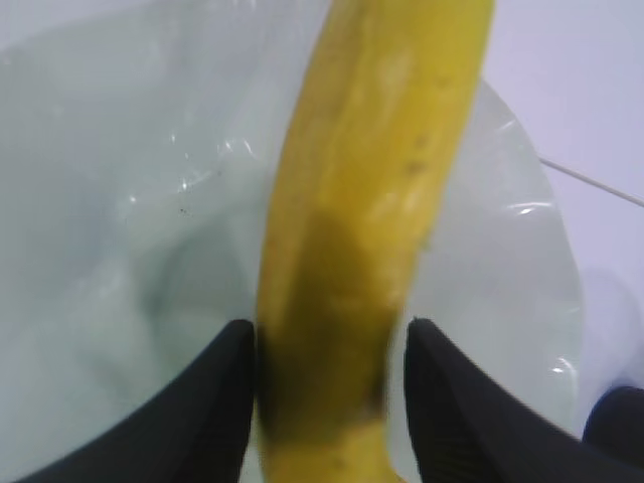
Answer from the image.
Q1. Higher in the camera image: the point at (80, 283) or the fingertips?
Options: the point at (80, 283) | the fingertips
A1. the point at (80, 283)

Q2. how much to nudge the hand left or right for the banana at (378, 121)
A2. 0.8 centimetres right.

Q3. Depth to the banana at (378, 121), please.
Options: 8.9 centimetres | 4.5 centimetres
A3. 8.9 centimetres

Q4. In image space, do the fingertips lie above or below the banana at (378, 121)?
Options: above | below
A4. below

